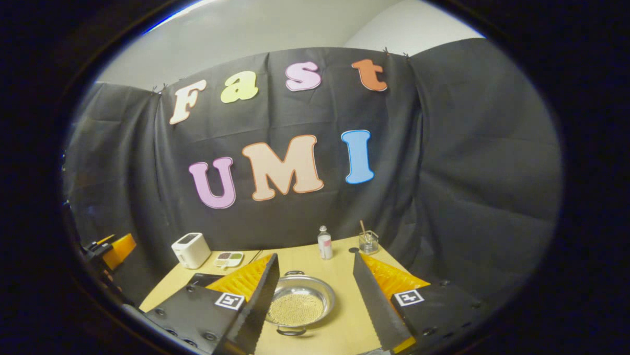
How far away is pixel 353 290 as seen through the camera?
461mm

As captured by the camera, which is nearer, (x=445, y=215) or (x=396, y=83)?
(x=445, y=215)

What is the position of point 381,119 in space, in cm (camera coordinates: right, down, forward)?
(42.3, -42.3, 94.7)

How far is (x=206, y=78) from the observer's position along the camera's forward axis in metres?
0.754

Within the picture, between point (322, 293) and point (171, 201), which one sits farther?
point (171, 201)

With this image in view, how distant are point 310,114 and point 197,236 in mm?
986

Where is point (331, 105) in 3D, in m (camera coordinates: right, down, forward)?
(0.095, -0.463, 0.868)

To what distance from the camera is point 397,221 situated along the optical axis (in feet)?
3.337

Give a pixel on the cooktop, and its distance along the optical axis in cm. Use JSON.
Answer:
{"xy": [201, 278], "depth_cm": 45.3}

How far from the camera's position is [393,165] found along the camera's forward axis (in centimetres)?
92.9

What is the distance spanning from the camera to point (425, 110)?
33.89 inches

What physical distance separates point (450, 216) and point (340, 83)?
1.090 m

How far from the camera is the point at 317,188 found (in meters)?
0.876

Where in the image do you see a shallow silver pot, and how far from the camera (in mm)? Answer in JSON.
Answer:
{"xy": [298, 304], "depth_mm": 402}

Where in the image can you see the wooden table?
(339, 326)

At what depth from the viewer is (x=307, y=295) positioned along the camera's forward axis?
455mm

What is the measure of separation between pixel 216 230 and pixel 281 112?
820 millimetres

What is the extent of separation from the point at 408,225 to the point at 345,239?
0.491 meters

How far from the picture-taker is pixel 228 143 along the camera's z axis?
789 mm

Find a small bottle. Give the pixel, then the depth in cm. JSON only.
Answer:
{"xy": [324, 243], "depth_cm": 71.7}
